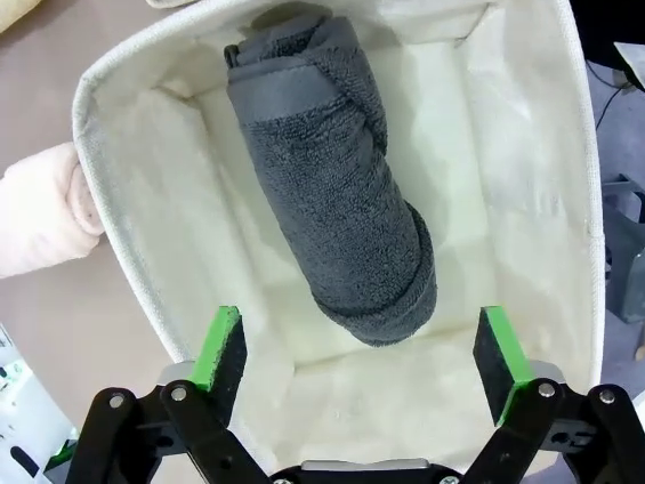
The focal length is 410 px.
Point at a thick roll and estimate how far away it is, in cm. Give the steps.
Location: (337, 180)
Endpoints: (270, 206), (388, 164)
Apparent size = √((388 − 270)² + (206 − 164)²) = 125 px
Real size ≈ 6.5 cm
Distance from the camera = focal length × real size / apparent size = 410 × 6.5 / 125 = 21.3 cm
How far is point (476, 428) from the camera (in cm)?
24.6
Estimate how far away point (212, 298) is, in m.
0.238
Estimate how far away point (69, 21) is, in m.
0.226
